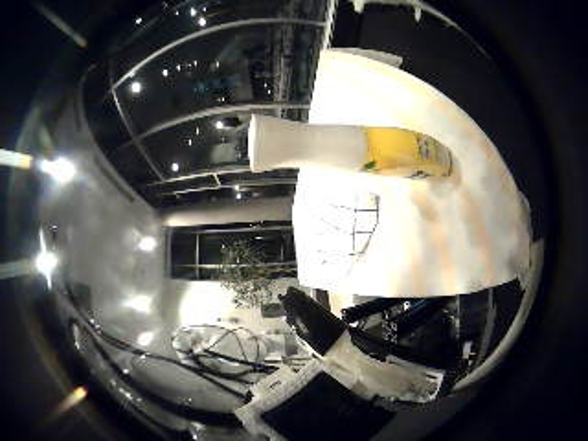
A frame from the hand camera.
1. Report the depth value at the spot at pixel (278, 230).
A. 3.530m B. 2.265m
A
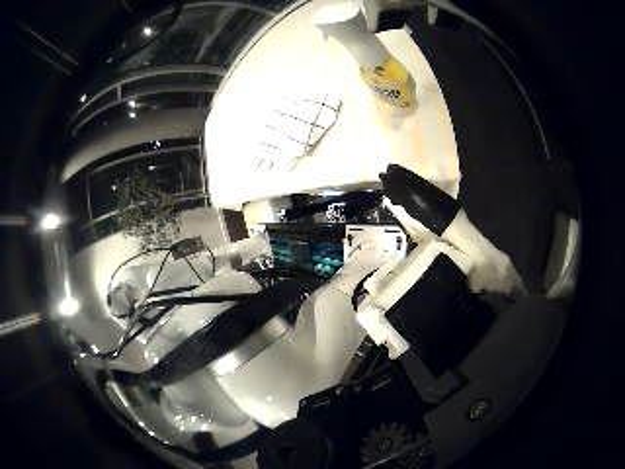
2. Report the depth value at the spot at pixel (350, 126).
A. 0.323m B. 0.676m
A
